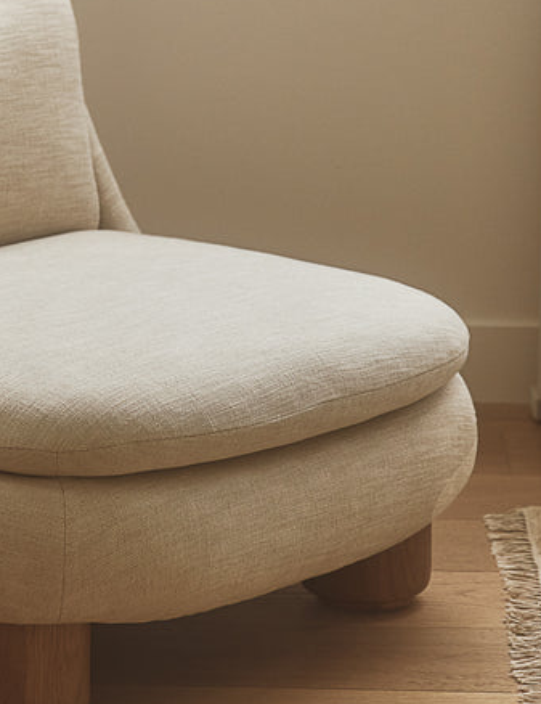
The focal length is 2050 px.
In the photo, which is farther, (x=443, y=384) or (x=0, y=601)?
(x=443, y=384)

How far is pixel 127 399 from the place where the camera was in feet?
6.66

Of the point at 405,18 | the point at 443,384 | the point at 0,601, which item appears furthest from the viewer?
the point at 405,18

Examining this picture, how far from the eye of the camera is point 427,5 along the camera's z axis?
126 inches

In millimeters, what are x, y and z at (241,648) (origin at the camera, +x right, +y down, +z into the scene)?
(-34, 342, 2392)

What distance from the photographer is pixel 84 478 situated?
80.1 inches

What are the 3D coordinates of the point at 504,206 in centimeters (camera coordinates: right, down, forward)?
(37, -23, 330)

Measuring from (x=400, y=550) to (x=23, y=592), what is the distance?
60 cm

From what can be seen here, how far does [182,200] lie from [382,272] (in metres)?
0.34

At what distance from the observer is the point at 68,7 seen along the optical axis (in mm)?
2740

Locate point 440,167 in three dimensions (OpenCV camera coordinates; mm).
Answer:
(270, -293, 3279)

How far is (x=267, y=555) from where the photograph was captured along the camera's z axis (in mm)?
2143

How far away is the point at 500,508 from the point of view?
113 inches

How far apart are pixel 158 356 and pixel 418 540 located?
498 mm

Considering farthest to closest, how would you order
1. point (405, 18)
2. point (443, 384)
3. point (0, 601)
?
point (405, 18) > point (443, 384) > point (0, 601)

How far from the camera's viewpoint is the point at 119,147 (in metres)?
3.26

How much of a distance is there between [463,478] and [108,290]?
0.47 meters

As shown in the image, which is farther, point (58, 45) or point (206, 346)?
point (58, 45)

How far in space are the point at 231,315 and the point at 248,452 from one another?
0.67 feet

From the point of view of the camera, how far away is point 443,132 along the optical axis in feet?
10.7

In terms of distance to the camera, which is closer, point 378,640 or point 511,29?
point 378,640

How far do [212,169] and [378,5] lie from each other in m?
0.37

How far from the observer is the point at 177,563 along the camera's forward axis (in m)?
2.07
